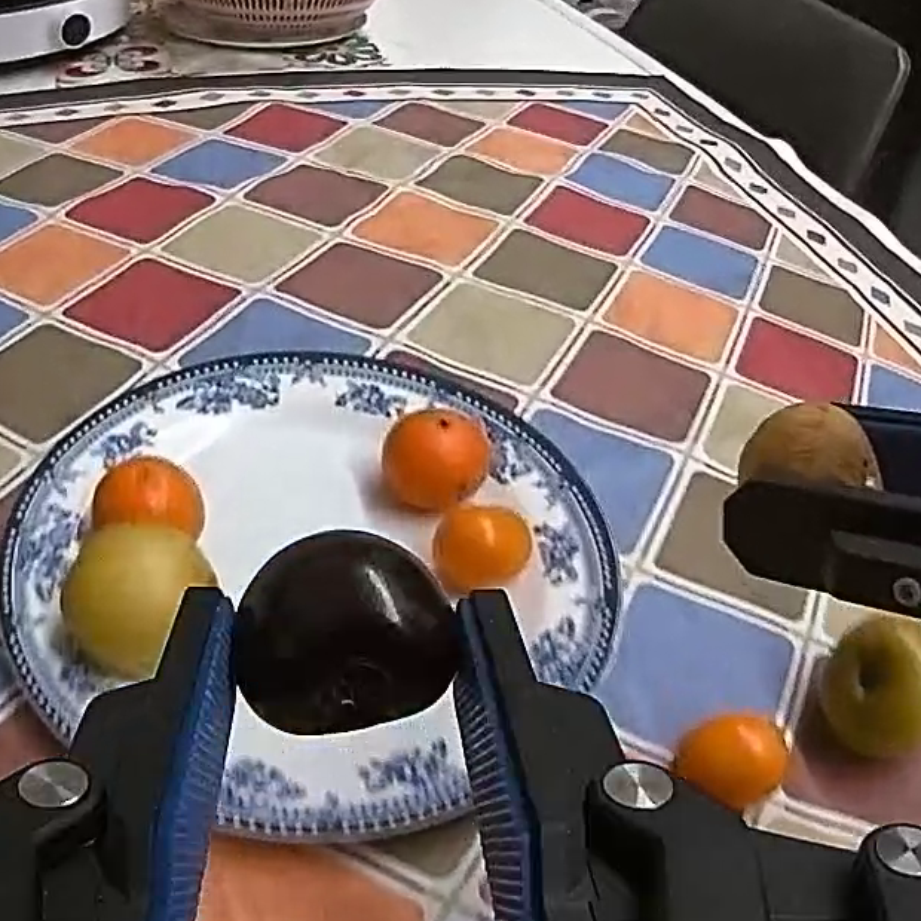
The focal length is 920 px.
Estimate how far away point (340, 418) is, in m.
0.384
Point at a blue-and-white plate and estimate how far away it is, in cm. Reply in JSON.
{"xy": [275, 437], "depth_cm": 37.4}
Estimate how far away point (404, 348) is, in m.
0.437
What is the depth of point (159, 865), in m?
0.070
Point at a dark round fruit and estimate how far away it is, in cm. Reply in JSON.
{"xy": [340, 638], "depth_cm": 10.4}
